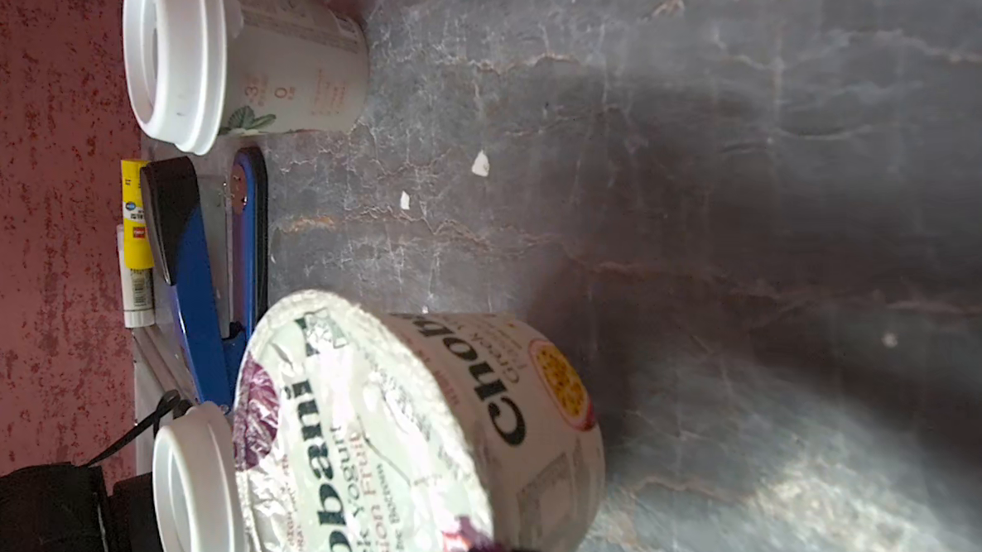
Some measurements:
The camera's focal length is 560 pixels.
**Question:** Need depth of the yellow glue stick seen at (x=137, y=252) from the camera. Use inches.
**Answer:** 21.1 inches

